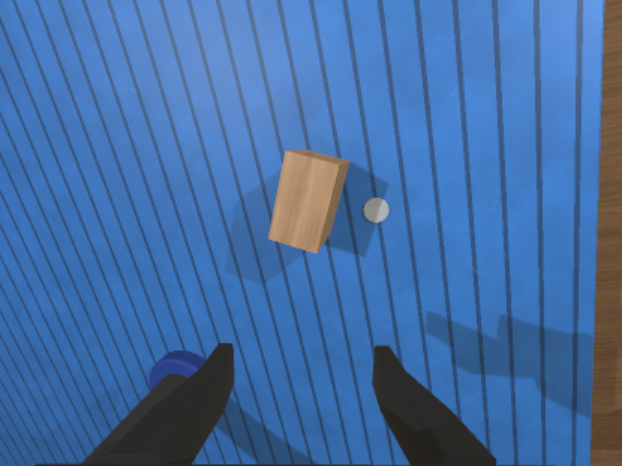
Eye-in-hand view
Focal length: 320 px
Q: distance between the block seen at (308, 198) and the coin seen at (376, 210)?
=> 0.078 m
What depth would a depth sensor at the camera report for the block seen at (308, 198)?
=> 0.238 m
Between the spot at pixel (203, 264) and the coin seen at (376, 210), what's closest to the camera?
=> the coin seen at (376, 210)
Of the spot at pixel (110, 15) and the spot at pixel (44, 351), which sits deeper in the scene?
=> the spot at pixel (44, 351)
